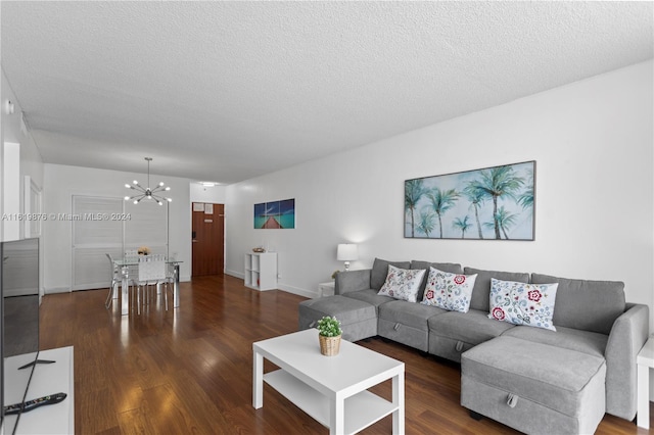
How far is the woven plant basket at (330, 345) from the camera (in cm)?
215.2
